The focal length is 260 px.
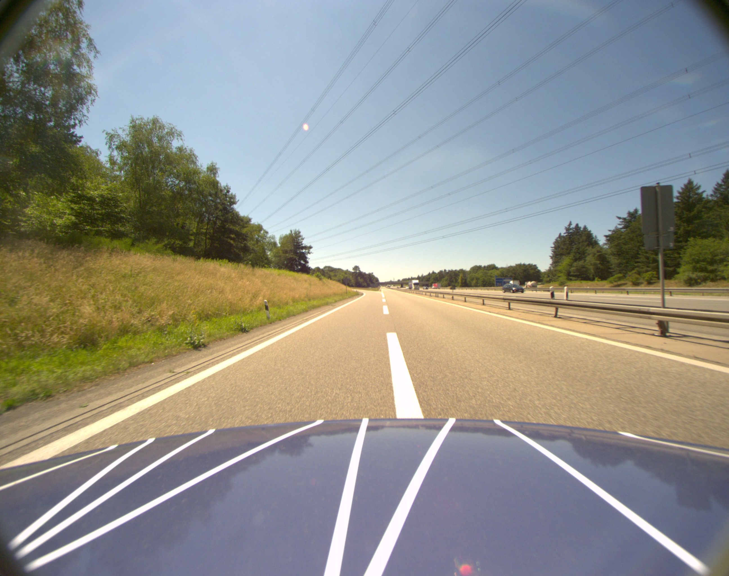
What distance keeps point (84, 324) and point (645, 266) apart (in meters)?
110

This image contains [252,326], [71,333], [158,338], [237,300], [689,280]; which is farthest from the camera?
[689,280]

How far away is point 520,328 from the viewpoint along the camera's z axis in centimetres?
917

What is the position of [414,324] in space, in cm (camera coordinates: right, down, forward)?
(206, 144, 1087)

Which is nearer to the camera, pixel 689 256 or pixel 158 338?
pixel 158 338

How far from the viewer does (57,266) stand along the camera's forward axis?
8.39 meters

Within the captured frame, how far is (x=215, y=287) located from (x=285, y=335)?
23.3 ft

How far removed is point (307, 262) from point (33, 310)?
48767 millimetres

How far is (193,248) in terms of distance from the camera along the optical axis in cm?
2488

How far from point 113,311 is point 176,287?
136 inches

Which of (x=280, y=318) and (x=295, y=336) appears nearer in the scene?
(x=295, y=336)

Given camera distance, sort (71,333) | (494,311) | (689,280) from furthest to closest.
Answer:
(689,280) > (494,311) > (71,333)

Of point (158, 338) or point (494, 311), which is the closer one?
point (158, 338)

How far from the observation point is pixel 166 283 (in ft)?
35.9

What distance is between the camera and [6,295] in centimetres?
543

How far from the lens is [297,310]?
1623 centimetres

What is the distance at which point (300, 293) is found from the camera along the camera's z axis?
24.2 meters

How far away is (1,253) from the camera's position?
23.9 feet

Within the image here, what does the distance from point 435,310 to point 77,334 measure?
15.1m

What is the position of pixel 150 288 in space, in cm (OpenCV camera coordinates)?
(-868, -10, 1032)

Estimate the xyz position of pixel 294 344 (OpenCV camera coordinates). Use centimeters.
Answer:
(-216, 161, 771)

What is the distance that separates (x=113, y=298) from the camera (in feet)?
25.7

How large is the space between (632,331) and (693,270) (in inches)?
2967
